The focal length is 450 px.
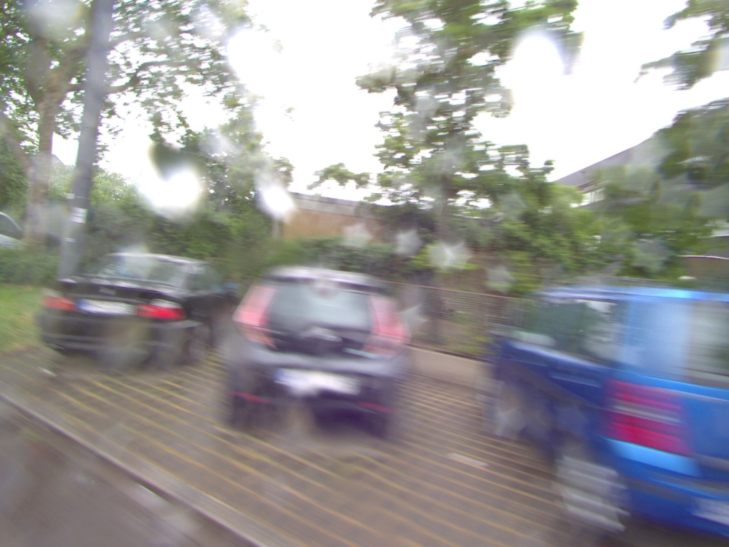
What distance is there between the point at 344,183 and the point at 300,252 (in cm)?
673

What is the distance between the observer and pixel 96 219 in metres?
16.5

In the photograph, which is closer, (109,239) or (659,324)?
(659,324)

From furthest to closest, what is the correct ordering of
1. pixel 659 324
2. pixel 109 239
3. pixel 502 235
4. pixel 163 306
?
1. pixel 502 235
2. pixel 109 239
3. pixel 163 306
4. pixel 659 324

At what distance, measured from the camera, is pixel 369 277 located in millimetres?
10713

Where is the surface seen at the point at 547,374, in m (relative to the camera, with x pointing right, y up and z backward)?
(1.54, -0.82, -3.71)

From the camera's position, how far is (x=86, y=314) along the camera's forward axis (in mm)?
5182

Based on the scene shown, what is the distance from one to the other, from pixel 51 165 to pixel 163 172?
23.3m

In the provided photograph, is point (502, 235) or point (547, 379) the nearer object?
point (547, 379)

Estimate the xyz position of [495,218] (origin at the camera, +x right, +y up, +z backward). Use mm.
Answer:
(5543, 2223, -18879)

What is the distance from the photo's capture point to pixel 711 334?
364 centimetres

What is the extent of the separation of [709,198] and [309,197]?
1599cm

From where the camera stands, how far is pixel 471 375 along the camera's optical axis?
7.19 m

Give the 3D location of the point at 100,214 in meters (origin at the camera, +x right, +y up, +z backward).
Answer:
(-9.37, 2.02, -16.37)

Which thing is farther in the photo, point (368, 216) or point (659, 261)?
point (368, 216)

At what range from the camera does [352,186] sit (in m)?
20.0

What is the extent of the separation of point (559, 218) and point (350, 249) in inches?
474

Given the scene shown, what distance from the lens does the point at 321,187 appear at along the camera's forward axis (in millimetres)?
19371

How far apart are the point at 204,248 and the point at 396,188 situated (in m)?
6.99

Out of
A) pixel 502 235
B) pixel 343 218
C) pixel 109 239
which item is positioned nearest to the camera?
pixel 109 239

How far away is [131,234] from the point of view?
15248 mm

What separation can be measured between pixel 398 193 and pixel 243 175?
6.62 metres

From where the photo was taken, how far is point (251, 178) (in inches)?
655
